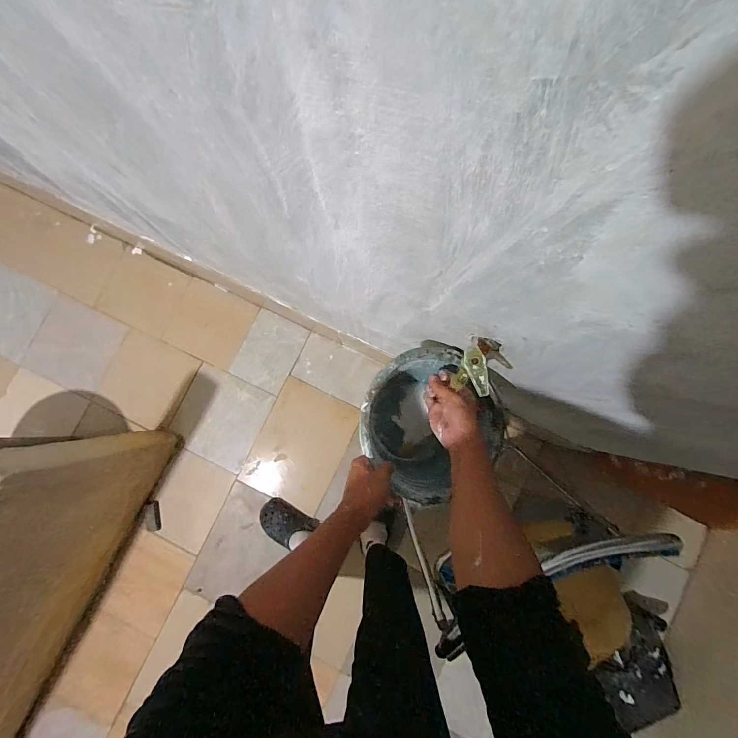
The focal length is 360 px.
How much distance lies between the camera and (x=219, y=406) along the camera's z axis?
1.302m

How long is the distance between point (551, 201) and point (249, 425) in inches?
49.24

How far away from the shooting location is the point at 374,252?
420 mm

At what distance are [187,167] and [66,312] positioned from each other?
4.268 ft

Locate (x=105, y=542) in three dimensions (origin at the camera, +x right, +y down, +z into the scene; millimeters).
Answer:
(-839, 552, 1157)

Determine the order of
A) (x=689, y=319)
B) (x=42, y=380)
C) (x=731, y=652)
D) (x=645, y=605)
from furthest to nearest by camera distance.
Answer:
(x=42, y=380)
(x=645, y=605)
(x=731, y=652)
(x=689, y=319)

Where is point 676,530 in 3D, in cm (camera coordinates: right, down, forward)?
(102.5, 53.7, 121.3)

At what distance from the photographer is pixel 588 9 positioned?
12.9cm

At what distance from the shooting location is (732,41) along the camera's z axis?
0.393ft

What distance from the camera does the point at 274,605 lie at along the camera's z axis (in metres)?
0.399

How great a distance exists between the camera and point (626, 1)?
123mm

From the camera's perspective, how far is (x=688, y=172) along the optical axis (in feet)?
0.550

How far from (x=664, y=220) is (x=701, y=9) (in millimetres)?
105

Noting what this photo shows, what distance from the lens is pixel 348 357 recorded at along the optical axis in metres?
1.292

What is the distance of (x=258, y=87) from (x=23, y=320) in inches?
64.66

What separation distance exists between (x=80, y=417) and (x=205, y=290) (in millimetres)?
649

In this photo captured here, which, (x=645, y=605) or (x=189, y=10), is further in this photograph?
(x=645, y=605)

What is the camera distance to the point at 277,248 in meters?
0.572

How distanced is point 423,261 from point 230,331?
1.161m

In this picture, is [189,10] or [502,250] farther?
[502,250]

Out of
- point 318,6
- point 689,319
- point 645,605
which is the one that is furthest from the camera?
point 645,605

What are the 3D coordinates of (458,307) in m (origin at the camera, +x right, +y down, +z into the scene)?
(0.114, -0.078, 0.465)
